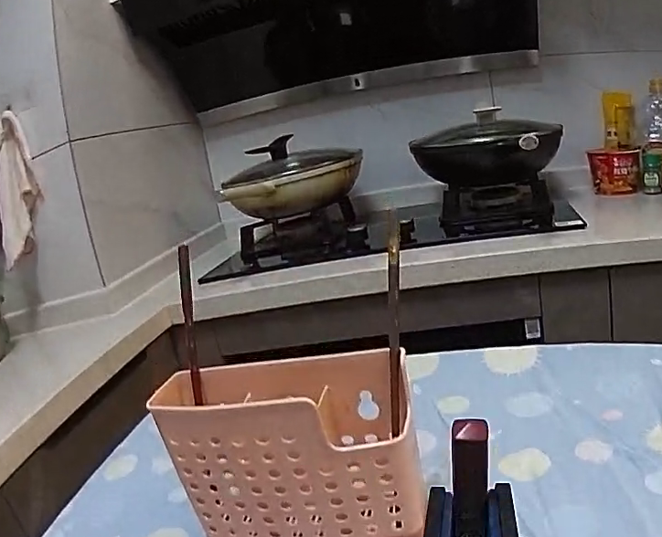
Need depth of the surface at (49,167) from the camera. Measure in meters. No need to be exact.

approximately 1.05 m

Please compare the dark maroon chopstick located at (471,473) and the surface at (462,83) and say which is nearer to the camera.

the dark maroon chopstick located at (471,473)

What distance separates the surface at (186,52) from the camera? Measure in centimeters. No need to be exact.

approximately 135 cm

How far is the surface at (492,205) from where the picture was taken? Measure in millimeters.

approximately 1145 mm

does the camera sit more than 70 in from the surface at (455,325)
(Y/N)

N

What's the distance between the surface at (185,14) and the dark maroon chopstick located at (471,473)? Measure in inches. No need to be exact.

approximately 51 in

